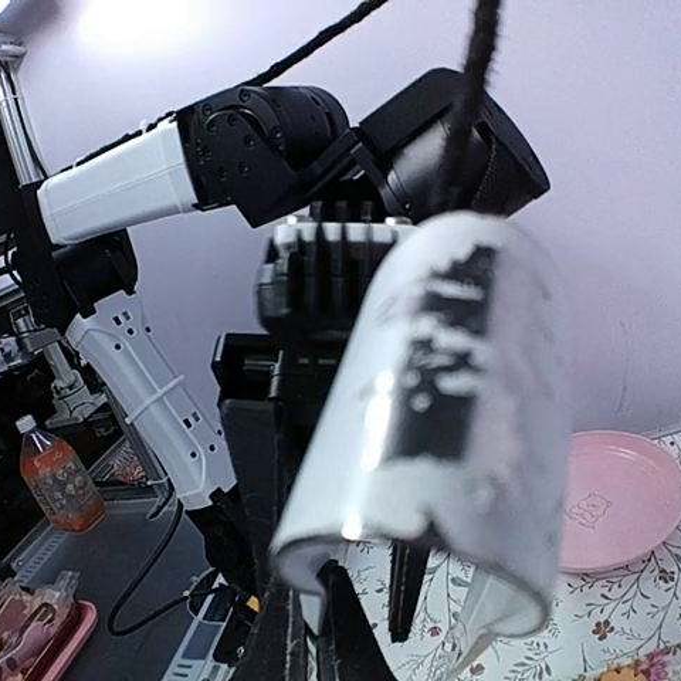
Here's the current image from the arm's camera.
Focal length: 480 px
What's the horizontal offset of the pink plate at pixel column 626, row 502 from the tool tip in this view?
Right by 31.2 cm

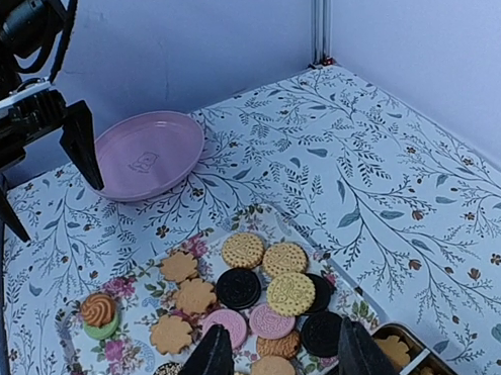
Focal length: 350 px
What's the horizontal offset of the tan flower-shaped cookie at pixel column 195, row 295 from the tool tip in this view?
Left by 8.7 cm

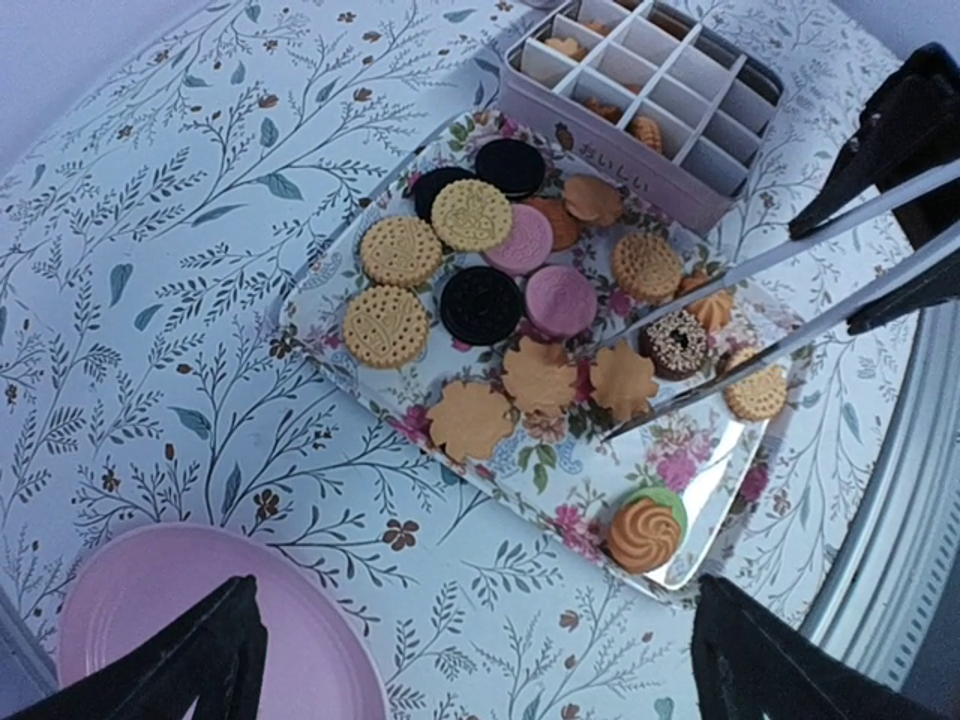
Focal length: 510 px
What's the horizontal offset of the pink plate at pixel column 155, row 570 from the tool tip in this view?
Left by 17.6 cm

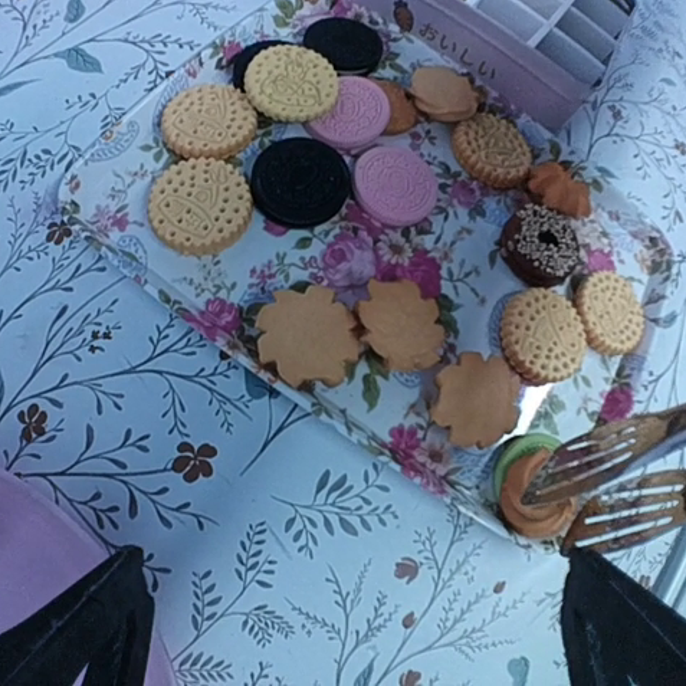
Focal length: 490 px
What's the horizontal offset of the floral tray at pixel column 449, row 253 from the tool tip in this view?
Right by 4.7 cm

